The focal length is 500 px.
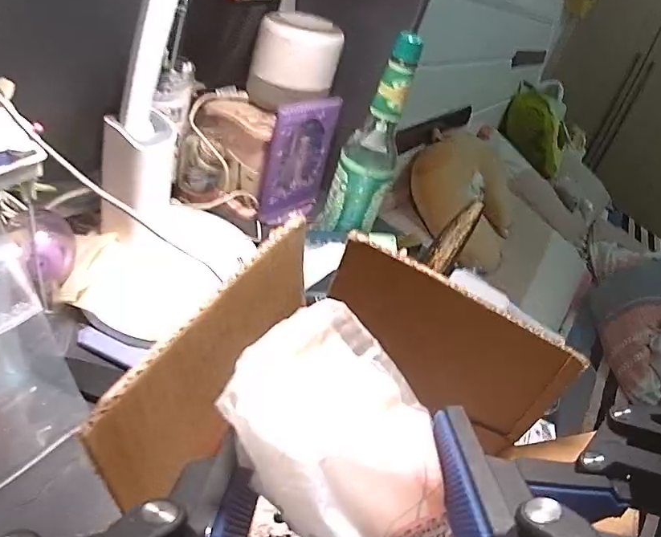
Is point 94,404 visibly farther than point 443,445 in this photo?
Yes

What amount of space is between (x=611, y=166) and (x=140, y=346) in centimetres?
256.6

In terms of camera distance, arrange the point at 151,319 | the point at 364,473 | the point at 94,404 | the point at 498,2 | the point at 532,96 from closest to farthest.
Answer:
the point at 364,473, the point at 94,404, the point at 151,319, the point at 498,2, the point at 532,96

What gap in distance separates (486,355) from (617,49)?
247.8 cm

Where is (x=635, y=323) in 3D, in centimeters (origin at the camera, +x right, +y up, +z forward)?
(65.3, -11.3, 90.5)

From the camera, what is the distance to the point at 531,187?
3.908 ft

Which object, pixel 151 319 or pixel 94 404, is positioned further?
pixel 151 319

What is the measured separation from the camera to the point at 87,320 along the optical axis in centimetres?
35.9

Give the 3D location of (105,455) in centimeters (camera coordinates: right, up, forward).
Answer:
(-7.1, -5.7, 13.4)

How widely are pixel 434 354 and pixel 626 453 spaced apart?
0.126 m

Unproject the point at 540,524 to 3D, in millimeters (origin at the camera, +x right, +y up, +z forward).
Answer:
(35, -43, 69)

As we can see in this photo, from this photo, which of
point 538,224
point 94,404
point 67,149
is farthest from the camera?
point 538,224

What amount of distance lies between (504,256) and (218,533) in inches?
37.11

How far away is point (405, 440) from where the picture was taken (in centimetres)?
10.1

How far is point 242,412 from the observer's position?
0.093 metres

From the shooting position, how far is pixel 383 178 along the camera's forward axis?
41.5 centimetres

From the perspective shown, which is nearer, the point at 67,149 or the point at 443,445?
the point at 443,445

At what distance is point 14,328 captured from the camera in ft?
0.819

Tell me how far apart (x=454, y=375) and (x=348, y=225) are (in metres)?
0.223

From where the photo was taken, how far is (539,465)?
0.129 meters

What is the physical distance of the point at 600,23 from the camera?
195.9 cm

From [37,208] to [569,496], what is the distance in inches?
16.18

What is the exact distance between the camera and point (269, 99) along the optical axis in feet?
1.571
